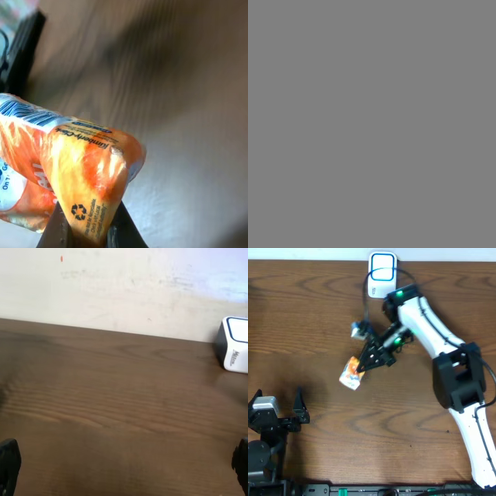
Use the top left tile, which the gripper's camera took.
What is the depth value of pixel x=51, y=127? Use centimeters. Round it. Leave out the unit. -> 9
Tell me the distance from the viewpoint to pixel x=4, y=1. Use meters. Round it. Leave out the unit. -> 0.91
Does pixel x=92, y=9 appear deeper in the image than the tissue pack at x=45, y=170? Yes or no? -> Yes.
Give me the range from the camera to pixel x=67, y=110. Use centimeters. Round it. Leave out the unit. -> 31
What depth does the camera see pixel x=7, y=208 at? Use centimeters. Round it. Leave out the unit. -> 11
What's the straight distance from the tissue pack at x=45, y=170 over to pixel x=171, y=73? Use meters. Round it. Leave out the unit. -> 0.19
